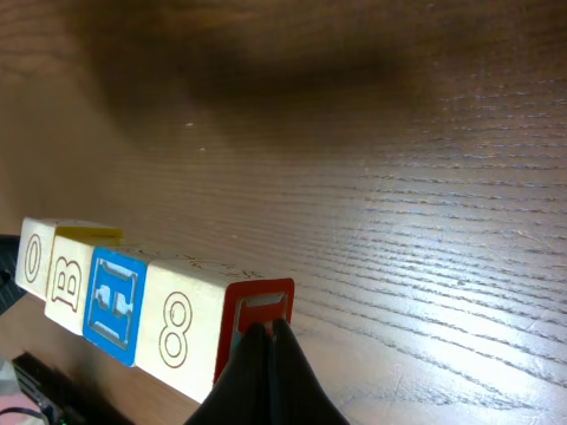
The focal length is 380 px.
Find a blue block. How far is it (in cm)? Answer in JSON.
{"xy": [117, 270], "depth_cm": 11.5}
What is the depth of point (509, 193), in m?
0.145
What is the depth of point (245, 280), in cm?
9.4
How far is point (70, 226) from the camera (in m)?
0.145
